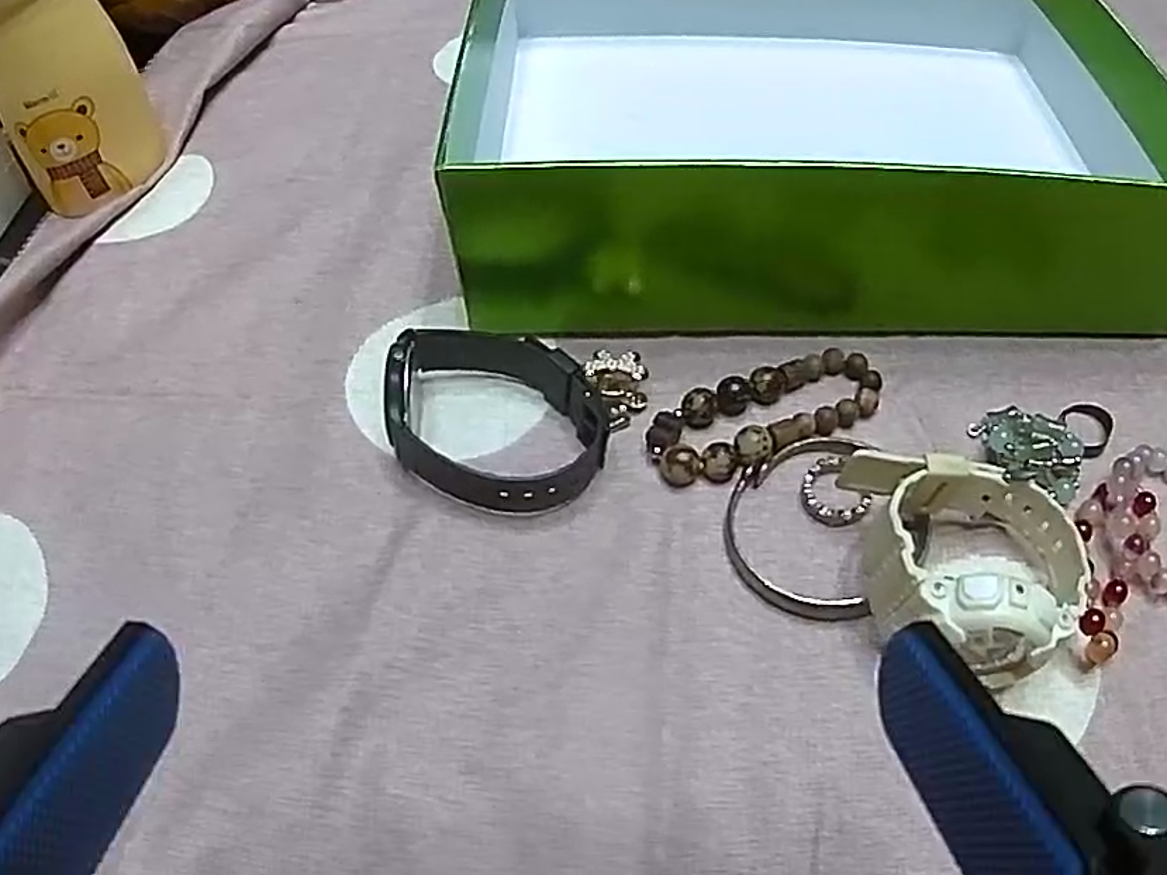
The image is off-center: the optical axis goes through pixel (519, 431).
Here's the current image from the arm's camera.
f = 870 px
Question: quick one: x, y, z of the yellow bottle from the camera in mm? axes x right, y down, z forward.
Answer: (-198, -114, 342)

Question: What is the camera-relative position of the dark watch, in mm, with the axes x right, y down, z forward?
Answer: (6, -4, 272)

